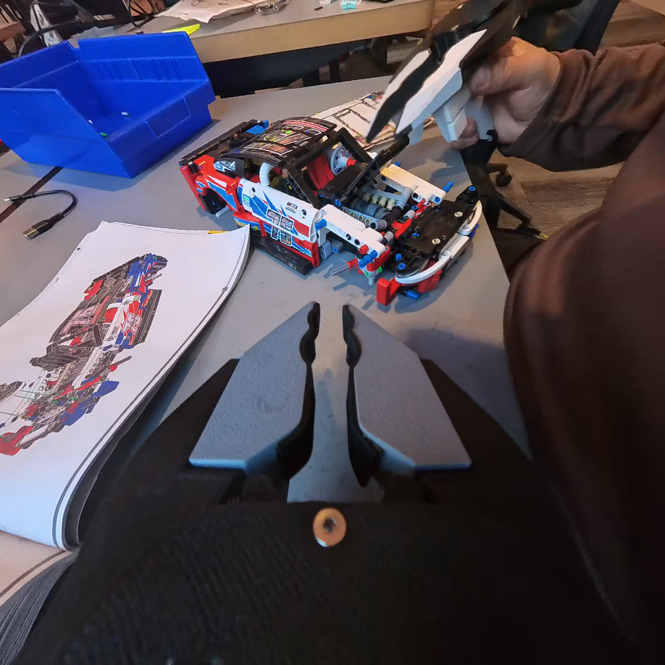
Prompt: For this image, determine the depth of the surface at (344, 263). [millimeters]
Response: 246 millimeters

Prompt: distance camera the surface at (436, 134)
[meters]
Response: 0.351 meters

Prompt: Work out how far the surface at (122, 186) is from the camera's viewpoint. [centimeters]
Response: 37.9 centimeters

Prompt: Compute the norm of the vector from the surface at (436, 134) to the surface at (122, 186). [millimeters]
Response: 420 millimeters

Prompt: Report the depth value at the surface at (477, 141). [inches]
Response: 12.1 inches

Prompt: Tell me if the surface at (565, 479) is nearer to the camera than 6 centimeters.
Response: No

